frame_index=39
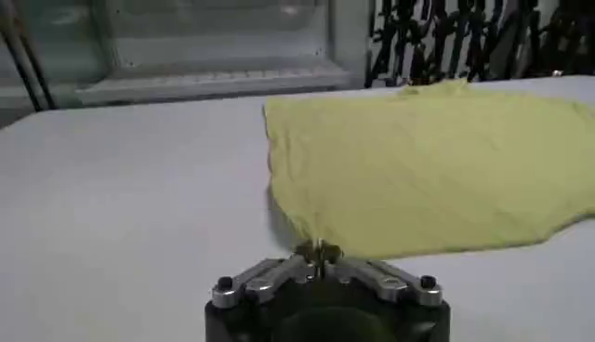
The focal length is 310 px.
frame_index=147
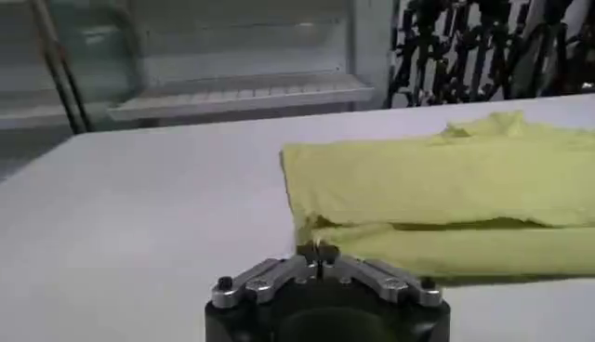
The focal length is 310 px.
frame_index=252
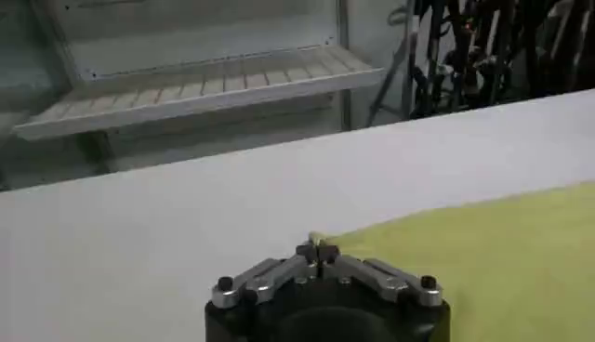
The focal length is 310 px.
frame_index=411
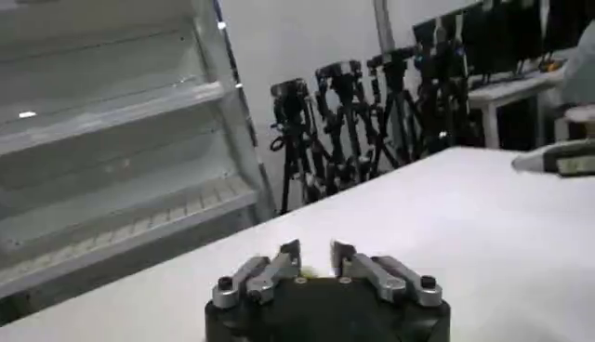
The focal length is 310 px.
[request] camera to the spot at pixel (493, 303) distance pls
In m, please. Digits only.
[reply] 0.278
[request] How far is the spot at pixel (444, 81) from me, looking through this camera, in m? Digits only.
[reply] 1.447
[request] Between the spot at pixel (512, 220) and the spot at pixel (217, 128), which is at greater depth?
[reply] spot at pixel (217, 128)
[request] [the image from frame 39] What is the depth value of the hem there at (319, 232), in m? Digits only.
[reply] 0.255
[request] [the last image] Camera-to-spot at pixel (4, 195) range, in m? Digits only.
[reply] 1.086
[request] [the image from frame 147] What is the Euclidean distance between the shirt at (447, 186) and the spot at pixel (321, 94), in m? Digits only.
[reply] 0.751
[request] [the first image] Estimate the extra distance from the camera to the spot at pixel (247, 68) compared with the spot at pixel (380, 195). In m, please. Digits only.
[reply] 0.898
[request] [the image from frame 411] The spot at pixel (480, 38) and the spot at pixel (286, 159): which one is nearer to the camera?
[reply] spot at pixel (286, 159)
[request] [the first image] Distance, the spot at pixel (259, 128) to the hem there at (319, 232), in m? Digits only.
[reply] 0.259
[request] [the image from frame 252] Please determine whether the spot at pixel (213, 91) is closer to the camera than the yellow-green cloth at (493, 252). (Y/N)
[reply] N
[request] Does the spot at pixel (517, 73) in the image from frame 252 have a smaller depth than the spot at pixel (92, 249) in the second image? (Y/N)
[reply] N
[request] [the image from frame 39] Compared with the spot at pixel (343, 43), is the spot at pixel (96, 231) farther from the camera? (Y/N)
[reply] N
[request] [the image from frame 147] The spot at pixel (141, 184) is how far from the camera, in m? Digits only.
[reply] 0.412
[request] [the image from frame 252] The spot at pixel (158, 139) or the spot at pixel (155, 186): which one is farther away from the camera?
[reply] spot at pixel (158, 139)
